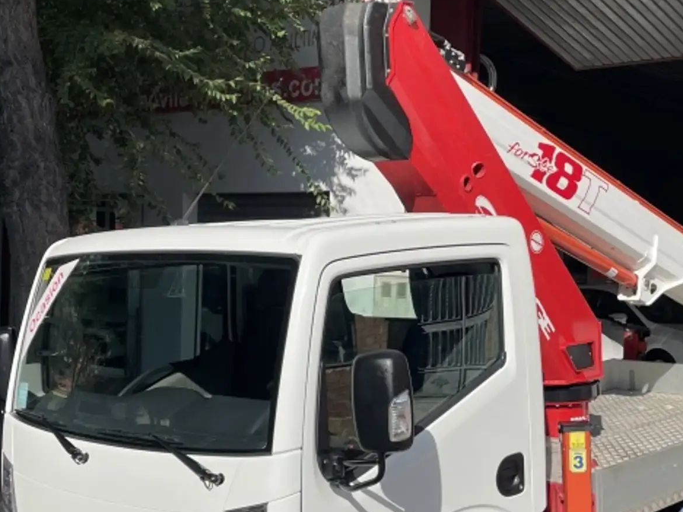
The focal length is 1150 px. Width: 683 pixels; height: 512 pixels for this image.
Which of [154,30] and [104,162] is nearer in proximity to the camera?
[154,30]

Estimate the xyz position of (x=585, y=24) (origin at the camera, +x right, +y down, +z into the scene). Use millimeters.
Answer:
(2337, -2217, 10936)

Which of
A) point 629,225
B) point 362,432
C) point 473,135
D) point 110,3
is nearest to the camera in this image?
point 362,432

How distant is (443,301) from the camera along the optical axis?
4.27m

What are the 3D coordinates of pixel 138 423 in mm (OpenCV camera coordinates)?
(-705, 588, 4109)

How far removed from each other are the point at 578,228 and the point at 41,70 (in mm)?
4355

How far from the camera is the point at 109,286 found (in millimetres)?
4503

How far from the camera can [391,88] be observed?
15.4ft

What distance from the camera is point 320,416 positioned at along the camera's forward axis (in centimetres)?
379

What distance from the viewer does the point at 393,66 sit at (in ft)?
15.5

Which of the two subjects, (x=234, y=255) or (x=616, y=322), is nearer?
(x=234, y=255)

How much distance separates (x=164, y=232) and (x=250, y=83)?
4.54 metres

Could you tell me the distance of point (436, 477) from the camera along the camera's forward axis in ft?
13.4

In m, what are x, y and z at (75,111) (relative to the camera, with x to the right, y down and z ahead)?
(-2.13, -1.16, 9.63)

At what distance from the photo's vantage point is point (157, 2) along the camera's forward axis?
8.07 m

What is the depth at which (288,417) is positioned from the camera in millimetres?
3717

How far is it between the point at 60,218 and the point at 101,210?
383cm

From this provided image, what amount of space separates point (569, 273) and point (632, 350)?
458cm

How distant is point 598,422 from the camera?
5.67 meters

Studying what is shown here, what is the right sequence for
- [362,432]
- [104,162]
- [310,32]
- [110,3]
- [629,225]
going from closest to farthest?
[362,432], [629,225], [110,3], [310,32], [104,162]

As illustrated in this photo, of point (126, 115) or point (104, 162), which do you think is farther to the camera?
point (104, 162)

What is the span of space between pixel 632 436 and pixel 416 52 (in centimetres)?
234

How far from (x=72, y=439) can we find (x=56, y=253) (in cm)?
90
